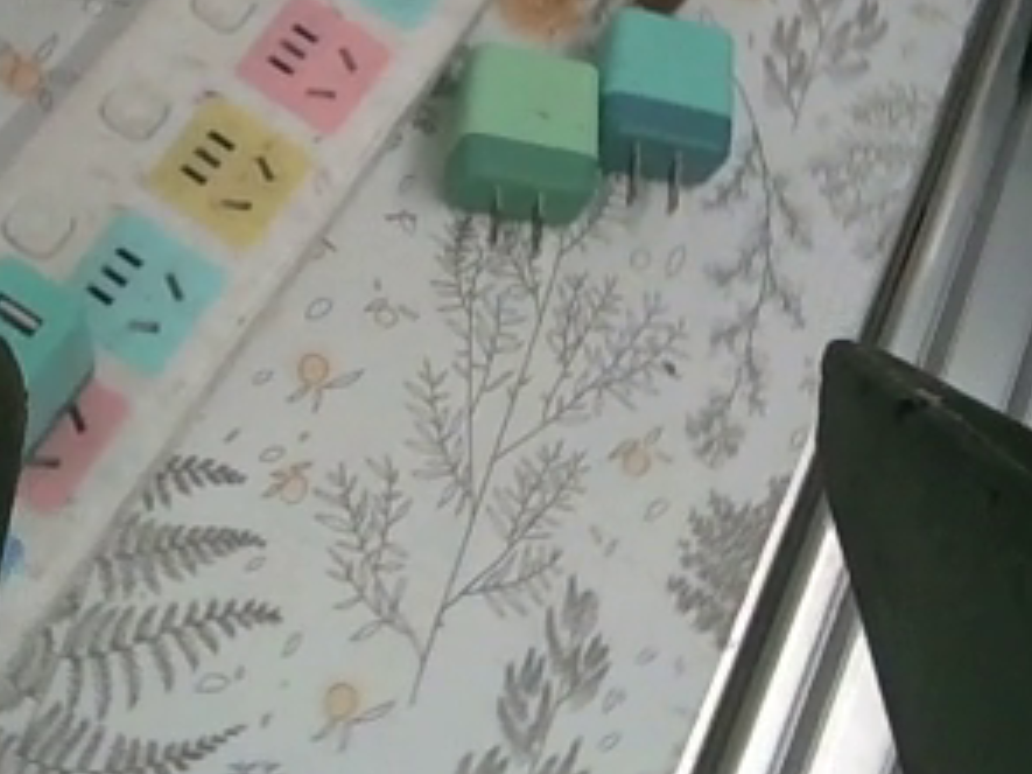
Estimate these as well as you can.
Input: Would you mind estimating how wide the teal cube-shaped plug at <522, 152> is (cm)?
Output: 4.2 centimeters
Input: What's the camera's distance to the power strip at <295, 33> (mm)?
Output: 392 millimeters
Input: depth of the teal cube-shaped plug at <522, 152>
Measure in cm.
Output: 39.8 centimeters
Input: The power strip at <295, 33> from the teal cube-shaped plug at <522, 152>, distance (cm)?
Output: 7.4 centimeters
